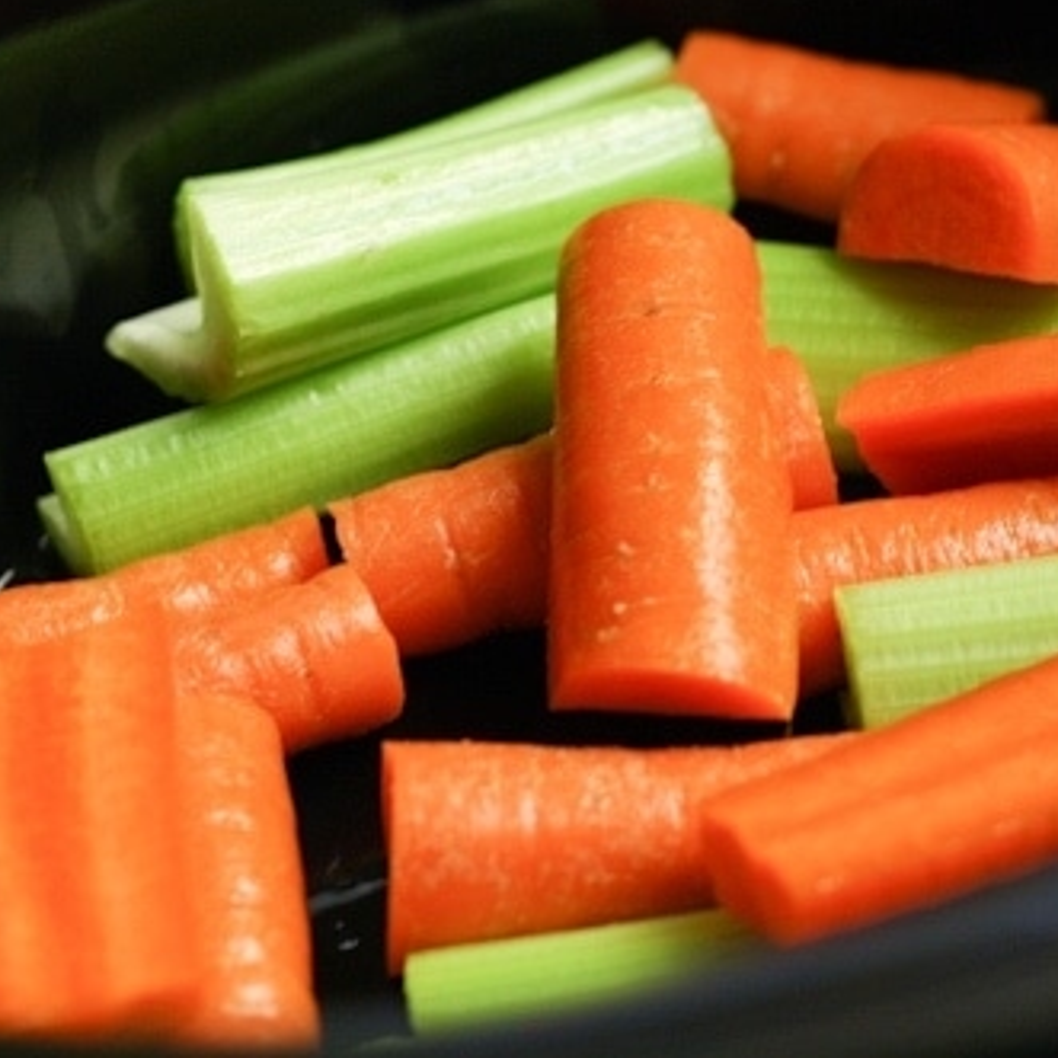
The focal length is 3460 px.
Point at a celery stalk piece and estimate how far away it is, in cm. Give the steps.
Position in the image: (423, 231)
Edges: (206, 302), (717, 129)
Size in the image = √((717 − 206)² + (302 − 129)²) = 539 px
Real size ≈ 7.0 cm
Depth = focal length × real size ÷ size in the image = 3460 × 7.0 ÷ 539 = 44.9 cm
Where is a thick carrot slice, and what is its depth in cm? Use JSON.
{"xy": [1021, 771], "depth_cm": 35.8}
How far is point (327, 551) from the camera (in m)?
0.435
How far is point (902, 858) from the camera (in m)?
0.353
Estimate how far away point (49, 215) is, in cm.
46.4
